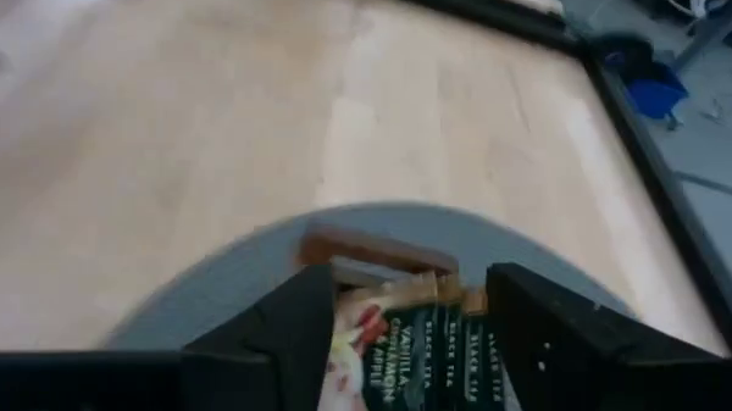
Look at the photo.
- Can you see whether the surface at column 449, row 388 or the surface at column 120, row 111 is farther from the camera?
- the surface at column 120, row 111
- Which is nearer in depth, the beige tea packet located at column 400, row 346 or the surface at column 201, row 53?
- the beige tea packet located at column 400, row 346
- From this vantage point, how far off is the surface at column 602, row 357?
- 6.0cm
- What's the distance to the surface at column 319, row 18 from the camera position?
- 39.2cm
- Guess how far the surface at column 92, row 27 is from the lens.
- 29.5cm
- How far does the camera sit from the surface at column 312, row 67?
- 34.0cm
